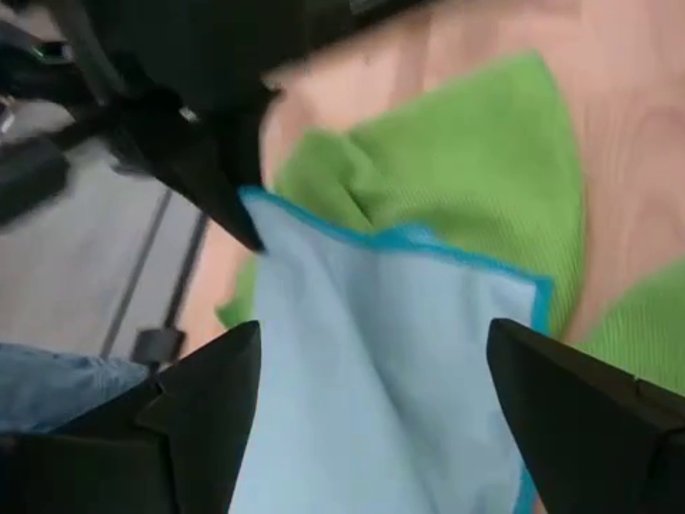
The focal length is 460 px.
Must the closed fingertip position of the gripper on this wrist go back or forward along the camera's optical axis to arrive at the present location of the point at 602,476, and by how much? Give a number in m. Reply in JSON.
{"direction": "back", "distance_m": 0.040}

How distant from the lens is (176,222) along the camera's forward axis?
6.455 feet

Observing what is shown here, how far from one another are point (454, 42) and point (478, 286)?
18.8cm

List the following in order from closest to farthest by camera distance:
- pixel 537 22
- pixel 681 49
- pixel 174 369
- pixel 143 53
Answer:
pixel 174 369, pixel 143 53, pixel 681 49, pixel 537 22

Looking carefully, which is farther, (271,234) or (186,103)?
(271,234)

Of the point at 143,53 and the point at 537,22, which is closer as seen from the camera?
the point at 143,53

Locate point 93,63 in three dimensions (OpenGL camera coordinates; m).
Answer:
(-0.092, 0.071, -0.167)

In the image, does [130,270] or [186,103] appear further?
[130,270]

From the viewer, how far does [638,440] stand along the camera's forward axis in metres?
0.06

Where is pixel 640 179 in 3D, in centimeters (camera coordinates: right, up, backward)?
(12.9, 3.4, -20.3)

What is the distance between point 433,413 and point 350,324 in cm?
5.2

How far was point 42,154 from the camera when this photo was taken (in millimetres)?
148

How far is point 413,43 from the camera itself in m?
0.33

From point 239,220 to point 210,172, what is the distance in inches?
1.16

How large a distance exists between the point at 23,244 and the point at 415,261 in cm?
339.5

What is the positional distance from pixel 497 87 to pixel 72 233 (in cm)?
282.9

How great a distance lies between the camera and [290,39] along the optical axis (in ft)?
0.48

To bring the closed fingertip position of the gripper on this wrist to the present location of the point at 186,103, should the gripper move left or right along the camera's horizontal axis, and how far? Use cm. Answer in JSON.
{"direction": "left", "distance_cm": 6.8}

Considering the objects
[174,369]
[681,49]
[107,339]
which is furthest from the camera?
[107,339]

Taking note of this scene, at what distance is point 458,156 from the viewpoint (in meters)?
0.24

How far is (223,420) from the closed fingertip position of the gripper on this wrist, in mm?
42

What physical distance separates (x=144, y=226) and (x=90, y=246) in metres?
0.47

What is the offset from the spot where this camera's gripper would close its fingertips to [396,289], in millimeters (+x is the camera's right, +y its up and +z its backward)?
(17, 5, -103)

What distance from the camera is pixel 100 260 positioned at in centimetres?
221.2

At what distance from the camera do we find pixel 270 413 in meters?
0.23

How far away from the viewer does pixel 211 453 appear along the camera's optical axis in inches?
2.92

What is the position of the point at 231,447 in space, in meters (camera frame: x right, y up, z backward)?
(-0.020, -0.035, -0.084)
